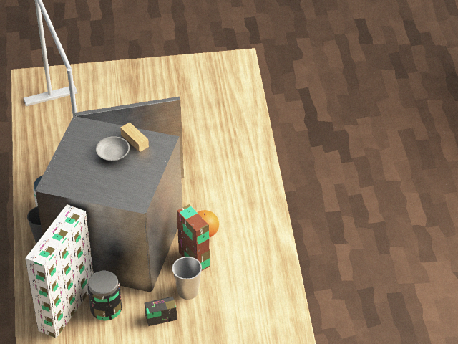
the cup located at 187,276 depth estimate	3.59 metres
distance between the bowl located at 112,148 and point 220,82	0.72 metres
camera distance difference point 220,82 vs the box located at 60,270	0.77 metres
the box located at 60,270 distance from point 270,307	0.56 metres
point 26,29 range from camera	5.59 metres
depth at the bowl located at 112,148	3.52 metres
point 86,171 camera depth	3.47 metres
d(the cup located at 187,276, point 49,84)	0.83 metres
